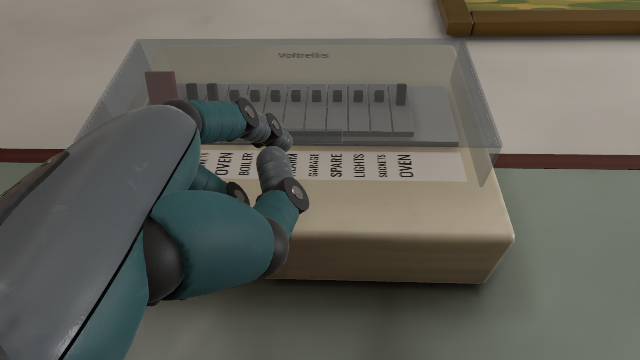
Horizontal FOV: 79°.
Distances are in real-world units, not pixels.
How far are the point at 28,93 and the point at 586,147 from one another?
0.672m

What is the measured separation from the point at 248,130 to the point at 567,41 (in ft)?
1.815

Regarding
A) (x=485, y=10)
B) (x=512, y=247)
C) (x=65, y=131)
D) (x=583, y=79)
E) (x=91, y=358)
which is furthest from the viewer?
(x=485, y=10)

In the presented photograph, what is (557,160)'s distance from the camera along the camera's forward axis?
0.402 meters

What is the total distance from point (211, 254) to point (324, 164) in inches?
8.36

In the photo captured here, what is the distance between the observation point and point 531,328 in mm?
297

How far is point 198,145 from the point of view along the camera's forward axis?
125 millimetres

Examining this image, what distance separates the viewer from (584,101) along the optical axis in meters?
0.462

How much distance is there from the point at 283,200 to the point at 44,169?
80 mm

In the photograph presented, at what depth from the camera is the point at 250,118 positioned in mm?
178

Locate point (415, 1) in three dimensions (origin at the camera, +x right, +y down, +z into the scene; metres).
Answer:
(0.154, -0.288, 0.626)

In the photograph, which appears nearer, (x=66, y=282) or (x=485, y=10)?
(x=66, y=282)

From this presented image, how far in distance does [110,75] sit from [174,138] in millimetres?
487

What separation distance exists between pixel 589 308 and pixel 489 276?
76 mm

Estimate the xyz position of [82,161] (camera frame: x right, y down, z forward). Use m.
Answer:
(-0.057, -0.004, 0.094)

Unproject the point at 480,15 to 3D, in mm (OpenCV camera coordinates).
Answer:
(227, -233, 548)

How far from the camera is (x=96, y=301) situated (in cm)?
7.2

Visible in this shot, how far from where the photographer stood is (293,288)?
322mm

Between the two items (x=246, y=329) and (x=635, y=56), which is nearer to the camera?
(x=246, y=329)

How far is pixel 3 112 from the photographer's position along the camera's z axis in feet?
1.564

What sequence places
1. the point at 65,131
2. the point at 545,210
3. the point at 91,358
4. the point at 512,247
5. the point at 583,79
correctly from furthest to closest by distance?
1. the point at 583,79
2. the point at 65,131
3. the point at 545,210
4. the point at 512,247
5. the point at 91,358

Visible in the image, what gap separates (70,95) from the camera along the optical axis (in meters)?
0.495

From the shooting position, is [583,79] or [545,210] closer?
[545,210]
